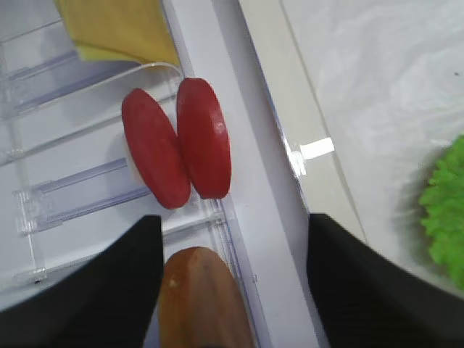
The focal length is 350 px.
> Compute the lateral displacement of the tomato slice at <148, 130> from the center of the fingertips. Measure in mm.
54 mm to the left
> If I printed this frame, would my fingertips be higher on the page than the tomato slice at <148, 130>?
No
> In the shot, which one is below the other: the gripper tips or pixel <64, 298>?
Pixel <64, 298>
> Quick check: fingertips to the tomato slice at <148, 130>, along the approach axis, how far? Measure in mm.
About 117 mm
